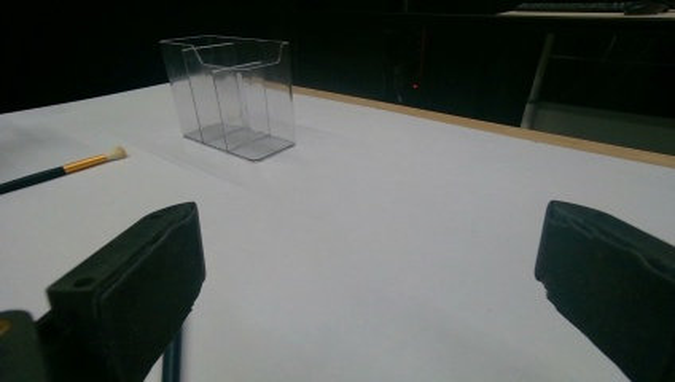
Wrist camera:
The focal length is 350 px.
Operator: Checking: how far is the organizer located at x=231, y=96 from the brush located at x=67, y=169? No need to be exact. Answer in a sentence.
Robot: The distance from the organizer located at x=231, y=96 to the brush located at x=67, y=169 is 7 inches.
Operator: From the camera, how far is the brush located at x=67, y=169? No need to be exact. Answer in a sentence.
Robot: From the lens, the brush located at x=67, y=169 is about 12 inches away.
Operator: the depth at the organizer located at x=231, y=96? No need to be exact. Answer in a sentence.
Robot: The estimated depth of the organizer located at x=231, y=96 from the camera is 12 inches.
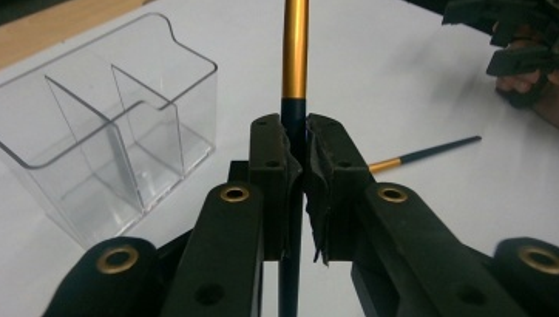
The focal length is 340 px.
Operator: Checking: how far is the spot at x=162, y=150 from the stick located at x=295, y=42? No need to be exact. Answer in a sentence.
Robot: The distance from the spot at x=162, y=150 to the stick located at x=295, y=42 is 6 inches.
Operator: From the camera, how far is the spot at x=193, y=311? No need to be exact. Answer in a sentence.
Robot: From the lens, the spot at x=193, y=311 is about 2 inches away.
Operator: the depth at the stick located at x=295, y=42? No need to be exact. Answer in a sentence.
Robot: The estimated depth of the stick located at x=295, y=42 from the camera is 4 inches.
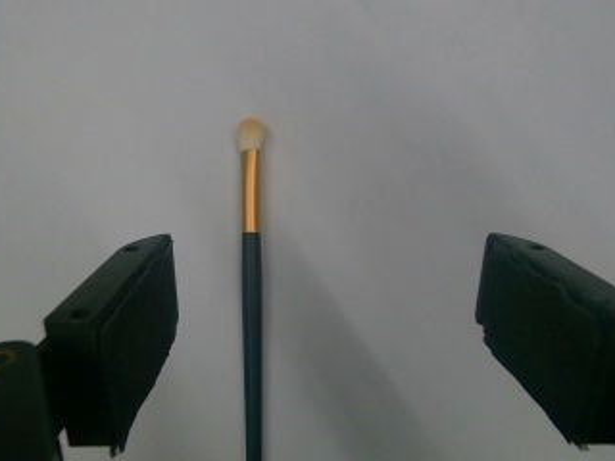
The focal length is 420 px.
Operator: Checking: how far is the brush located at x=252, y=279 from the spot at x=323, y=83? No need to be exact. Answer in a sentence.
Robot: The distance from the brush located at x=252, y=279 to the spot at x=323, y=83 is 3 inches.
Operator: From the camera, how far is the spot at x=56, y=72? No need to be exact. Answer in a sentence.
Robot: From the lens, the spot at x=56, y=72 is about 7 inches away.
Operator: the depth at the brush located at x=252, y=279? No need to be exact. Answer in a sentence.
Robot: The estimated depth of the brush located at x=252, y=279 from the camera is 6 inches.
